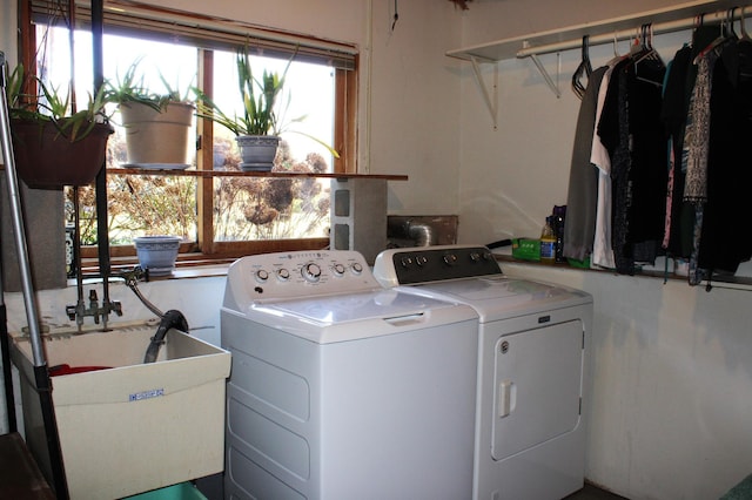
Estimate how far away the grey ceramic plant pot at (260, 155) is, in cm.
237.3
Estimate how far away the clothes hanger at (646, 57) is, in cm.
238.8
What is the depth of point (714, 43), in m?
2.13
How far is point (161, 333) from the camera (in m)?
1.96
